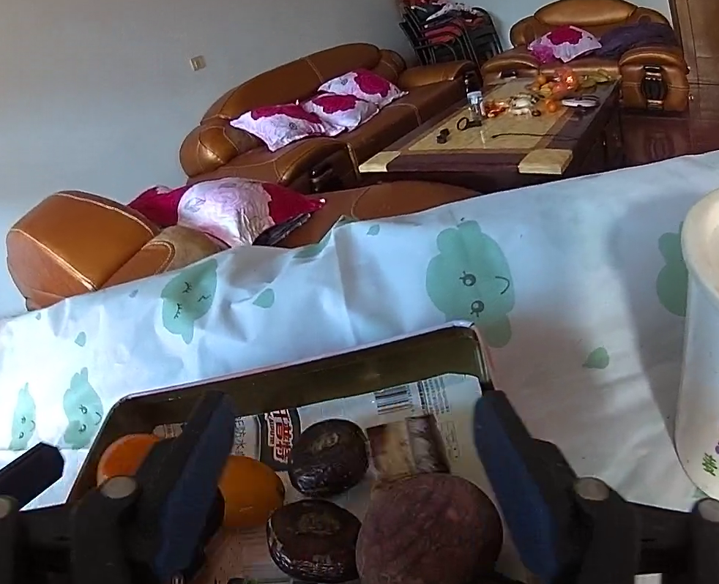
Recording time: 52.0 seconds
I want the one farther from the camera, the big purple fruit at pixel <427, 538> or the point at <220, 74>.

point at <220, 74>

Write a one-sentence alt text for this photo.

Robot gripper fingers reach over an open container of orange and dark purple round items, with brown sofas in the background.

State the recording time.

52.0 seconds

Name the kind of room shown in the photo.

A living room

What is the depth value of the orange at pixel <247, 479>? Measure in metres. Just the number.

0.18

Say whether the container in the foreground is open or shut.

It is open, with its contents visible.

Let me know the depth of the point at <526, 9>. Measure in metres. Just the number.

3.27

